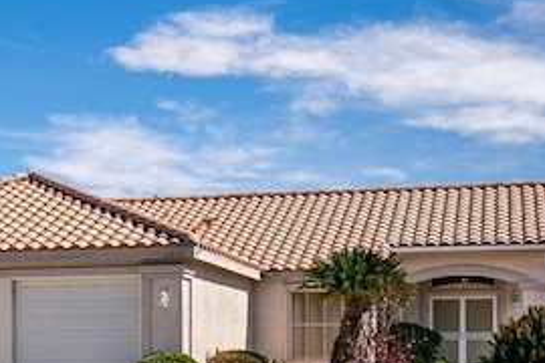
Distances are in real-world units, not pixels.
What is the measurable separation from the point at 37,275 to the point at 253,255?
7.88 meters

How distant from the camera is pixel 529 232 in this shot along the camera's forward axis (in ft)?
87.7

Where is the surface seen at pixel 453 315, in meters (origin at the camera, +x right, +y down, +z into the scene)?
(4.43, 3.34, 27.08)

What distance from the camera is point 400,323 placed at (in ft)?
85.0

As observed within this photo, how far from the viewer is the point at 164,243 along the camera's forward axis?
66.3ft

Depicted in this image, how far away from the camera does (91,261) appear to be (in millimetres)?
20457

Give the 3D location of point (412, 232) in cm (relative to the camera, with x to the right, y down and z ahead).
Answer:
(353, 133, 2792)

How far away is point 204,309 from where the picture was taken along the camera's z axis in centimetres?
2197

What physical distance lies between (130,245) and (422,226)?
1042cm

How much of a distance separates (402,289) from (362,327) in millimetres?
2347

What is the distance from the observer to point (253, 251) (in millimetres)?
27735

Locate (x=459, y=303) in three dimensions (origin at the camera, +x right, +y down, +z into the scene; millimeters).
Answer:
(4570, 3039, 27094)

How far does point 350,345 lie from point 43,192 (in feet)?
26.9

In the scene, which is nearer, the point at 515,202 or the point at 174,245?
the point at 174,245

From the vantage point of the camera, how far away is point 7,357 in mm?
20629

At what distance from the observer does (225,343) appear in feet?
77.1

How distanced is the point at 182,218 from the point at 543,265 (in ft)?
32.3

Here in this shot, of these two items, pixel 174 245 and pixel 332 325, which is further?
pixel 332 325

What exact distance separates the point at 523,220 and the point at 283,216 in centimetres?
646

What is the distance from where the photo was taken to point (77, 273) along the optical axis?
20.7m
